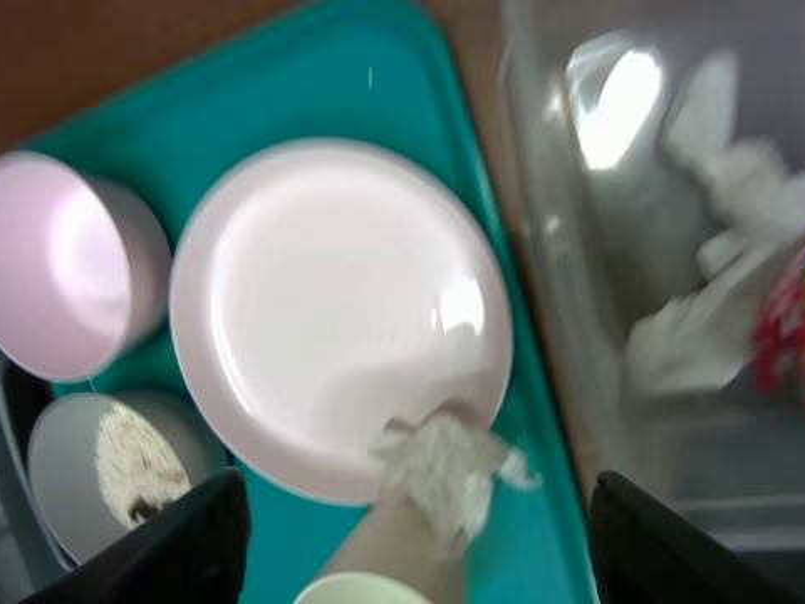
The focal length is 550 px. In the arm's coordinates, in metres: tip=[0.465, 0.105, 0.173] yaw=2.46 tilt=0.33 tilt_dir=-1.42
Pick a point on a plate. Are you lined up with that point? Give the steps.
Plate: at (341, 307)
Where the gripper would land: (506, 307)
Error right in the image ≈ -0.088 m
Error up in the image ≈ -0.010 m
Image right, in the arm's axes = (cos(yaw), sin(yaw)) = (cos(2.46), sin(2.46)) = (-0.777, 0.630)
Image up, in the arm's axes = (-sin(yaw), cos(yaw)) = (-0.630, -0.777)
Move = error right × image right + error up × image up = -0.088 × (-0.777, 0.630) + (-0.010) × (-0.630, -0.777) = (0.075, -0.048) m
Goal = tip + move = (0.465, 0.105) + (0.075, -0.048) = (0.540, 0.057) m
Distance to move = √(0.075² + (-0.048)²) = 0.089 m
Lined up (within 0.02 m)? 0.089 ≥ 0.02, so no
